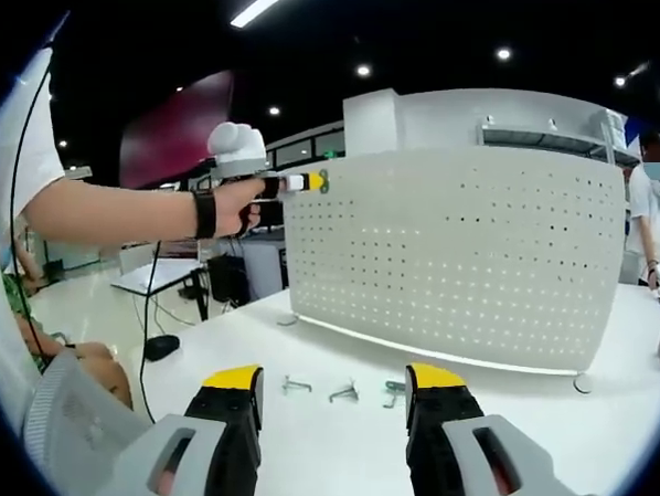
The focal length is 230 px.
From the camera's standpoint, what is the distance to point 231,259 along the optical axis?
8.383 feet

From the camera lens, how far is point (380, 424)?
0.239m

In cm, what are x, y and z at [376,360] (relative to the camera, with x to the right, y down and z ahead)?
(8.6, 20.7, 38.9)

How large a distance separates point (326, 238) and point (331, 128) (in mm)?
3866

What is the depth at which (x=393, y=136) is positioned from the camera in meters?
2.437

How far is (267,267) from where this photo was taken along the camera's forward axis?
2415 millimetres

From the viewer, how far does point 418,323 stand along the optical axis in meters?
0.391

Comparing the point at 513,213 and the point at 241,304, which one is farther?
the point at 241,304

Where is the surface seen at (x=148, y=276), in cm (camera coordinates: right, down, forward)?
(-62.2, 8.9, 61.7)

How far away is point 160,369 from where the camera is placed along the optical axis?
0.326 metres

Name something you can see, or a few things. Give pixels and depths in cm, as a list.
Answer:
- mounting plate [462, 261]: 33.0 cm
- table [308, 449]: 20.5 cm

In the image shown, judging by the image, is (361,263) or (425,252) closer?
(425,252)

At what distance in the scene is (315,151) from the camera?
4033 millimetres

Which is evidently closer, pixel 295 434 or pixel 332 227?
pixel 295 434

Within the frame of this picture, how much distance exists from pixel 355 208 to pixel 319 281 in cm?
18.7

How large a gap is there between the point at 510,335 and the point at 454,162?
0.301 metres

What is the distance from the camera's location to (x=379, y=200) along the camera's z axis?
0.403 m

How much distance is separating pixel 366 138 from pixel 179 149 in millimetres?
2477
